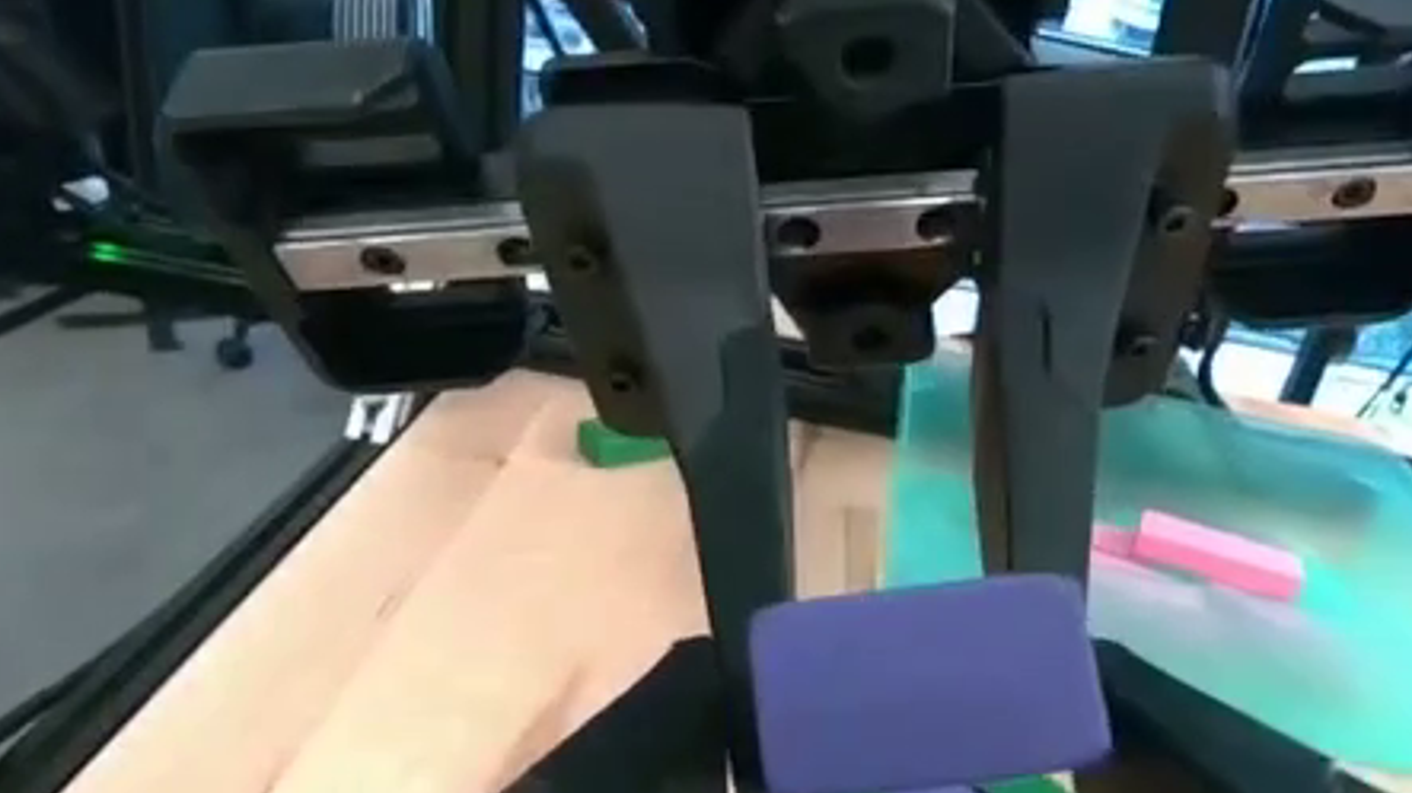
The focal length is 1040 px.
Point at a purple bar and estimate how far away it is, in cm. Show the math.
Location: (929, 689)
Edges: (755, 708), (1093, 667)
Size in pixels = √((1093 − 755)² + (708 − 667)²) = 340 px
Physical size ≈ 2.8 cm
Distance from the camera = focal length × physical size ÷ size in pixels = 1040 × 2.8 ÷ 340 = 8.6 cm
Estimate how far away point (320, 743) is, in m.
0.317
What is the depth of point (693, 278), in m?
0.121
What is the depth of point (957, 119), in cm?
14.1
